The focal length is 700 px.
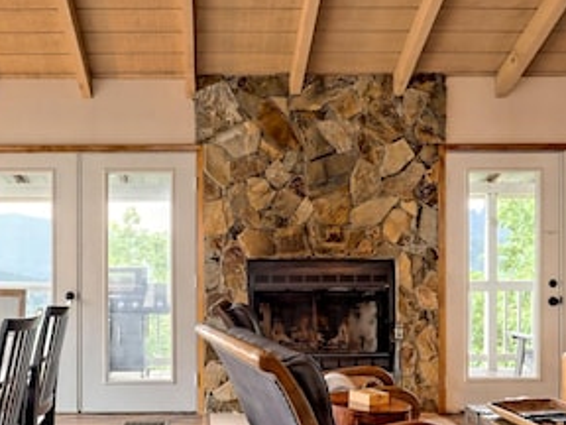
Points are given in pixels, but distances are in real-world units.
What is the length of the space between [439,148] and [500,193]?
0.60m

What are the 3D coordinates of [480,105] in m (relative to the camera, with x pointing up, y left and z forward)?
(0.81, -1.49, 5.66)

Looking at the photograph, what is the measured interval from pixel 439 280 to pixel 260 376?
4.04 m

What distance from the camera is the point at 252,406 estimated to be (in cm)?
192

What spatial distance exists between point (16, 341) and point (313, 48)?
3602mm

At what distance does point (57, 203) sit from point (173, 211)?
0.89 metres

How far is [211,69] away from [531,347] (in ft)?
10.7

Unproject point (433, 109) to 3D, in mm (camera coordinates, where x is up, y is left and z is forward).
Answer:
(781, -1130, 5595)

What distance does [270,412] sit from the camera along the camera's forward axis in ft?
5.72

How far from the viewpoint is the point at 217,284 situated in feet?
17.3

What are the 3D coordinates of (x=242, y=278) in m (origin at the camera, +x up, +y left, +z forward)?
(-0.50, 0.31, 5.30)

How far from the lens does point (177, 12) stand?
479 centimetres

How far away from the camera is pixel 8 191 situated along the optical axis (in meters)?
5.23

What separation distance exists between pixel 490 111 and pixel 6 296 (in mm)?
3841

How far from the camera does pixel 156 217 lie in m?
5.33

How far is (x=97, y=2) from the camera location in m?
4.62

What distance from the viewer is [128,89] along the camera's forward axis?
5364 mm

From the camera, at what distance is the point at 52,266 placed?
5217 mm
